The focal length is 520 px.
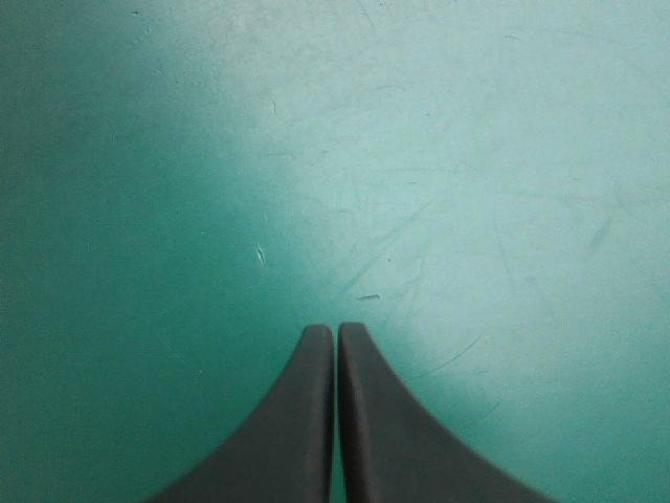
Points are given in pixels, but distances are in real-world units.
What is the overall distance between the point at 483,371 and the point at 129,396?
0.151 meters

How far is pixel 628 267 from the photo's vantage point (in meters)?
0.218

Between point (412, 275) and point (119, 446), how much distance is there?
0.145m

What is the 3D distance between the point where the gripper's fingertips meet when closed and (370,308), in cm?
10.5

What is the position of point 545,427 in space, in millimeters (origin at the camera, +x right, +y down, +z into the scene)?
(85, 80, 209)

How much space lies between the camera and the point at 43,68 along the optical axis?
26.2 centimetres

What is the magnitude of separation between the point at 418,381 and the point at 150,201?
146mm

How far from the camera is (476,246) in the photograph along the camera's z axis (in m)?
0.225

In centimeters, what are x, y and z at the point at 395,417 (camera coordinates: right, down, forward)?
(1.0, 2.9, 7.8)

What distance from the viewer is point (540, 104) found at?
0.235m

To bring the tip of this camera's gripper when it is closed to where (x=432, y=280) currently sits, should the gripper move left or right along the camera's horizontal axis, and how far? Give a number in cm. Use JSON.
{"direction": "right", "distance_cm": 4.2}

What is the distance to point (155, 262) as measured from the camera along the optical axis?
0.237 metres

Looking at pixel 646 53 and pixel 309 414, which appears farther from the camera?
pixel 646 53

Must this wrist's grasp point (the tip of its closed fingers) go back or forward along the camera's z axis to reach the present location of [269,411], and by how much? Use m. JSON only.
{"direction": "back", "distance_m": 0.039}

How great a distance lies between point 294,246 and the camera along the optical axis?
0.233 metres

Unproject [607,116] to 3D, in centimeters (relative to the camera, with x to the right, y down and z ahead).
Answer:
(12.2, -4.8, 23.2)

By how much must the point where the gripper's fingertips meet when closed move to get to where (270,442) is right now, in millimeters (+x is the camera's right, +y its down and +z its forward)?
(-10, -2, -48)

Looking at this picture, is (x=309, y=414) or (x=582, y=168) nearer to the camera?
(x=309, y=414)

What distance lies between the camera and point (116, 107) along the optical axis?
25.4 centimetres

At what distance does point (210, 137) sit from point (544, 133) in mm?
153

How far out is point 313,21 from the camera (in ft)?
0.833

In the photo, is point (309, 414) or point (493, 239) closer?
point (309, 414)

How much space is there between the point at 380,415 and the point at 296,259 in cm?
15.5

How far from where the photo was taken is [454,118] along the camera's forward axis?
0.780 ft

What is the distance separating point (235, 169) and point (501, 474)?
199 mm
